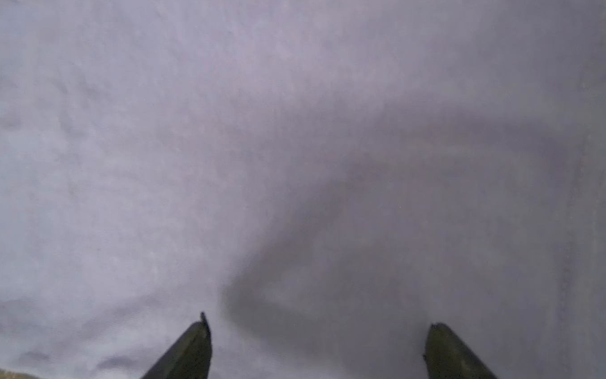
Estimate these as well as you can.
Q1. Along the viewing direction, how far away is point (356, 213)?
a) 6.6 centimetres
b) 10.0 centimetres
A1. b

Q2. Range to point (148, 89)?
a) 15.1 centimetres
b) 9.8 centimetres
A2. b

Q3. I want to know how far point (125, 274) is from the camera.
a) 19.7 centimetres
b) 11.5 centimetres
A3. b

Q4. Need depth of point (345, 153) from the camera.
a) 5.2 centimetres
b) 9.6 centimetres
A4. b

